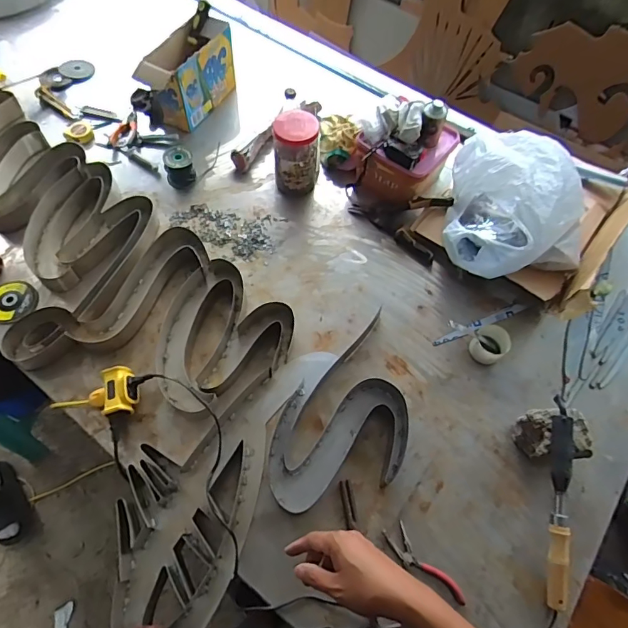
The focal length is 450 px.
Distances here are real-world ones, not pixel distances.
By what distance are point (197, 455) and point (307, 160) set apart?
0.66 meters

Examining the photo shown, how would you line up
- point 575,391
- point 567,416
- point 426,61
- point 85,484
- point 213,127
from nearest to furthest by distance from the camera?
point 567,416, point 575,391, point 213,127, point 85,484, point 426,61

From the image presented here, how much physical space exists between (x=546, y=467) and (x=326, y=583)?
0.50 metres

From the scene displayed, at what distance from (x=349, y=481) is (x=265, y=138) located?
2.829 ft

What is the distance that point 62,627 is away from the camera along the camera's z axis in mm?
1275

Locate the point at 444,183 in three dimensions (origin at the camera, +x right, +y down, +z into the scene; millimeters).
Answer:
(321, -321, 1109)

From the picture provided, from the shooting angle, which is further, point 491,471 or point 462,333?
point 462,333

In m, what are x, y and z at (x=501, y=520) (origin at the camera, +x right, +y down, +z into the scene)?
(0.325, 0.356, 0.778)

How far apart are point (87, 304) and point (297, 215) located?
0.51m

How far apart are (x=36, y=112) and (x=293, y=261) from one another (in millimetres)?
844

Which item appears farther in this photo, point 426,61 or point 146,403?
point 426,61

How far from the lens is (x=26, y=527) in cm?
138.7

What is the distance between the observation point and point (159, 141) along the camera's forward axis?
118.0 centimetres

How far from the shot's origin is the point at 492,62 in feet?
5.66

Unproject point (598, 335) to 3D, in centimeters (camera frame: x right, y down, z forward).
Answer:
(61.7, 4.7, 97.4)

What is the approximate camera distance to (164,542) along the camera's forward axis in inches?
28.67

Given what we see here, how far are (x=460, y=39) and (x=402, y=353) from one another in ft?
4.80

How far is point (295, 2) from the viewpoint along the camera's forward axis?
2.05 meters

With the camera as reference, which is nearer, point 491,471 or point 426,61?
point 491,471

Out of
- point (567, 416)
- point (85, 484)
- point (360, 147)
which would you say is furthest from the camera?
point (85, 484)

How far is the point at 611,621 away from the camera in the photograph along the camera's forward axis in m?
0.86

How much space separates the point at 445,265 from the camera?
1.02 m

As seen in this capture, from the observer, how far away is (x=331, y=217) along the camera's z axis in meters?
1.08
